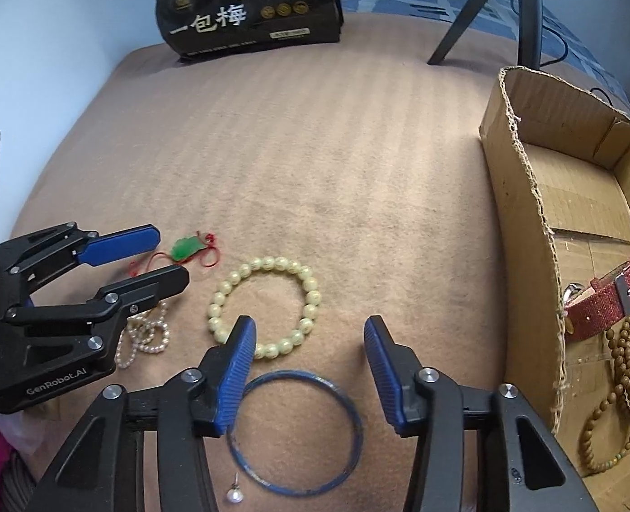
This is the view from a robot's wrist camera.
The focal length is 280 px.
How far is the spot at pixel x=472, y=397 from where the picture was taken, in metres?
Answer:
0.068 m
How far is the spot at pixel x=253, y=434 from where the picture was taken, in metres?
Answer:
0.121 m
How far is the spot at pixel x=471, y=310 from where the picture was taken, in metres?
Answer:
0.127 m
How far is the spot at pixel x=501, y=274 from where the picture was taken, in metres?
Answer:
0.130 m
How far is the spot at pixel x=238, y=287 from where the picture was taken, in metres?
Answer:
0.155 m
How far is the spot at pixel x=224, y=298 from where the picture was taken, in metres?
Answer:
0.151 m
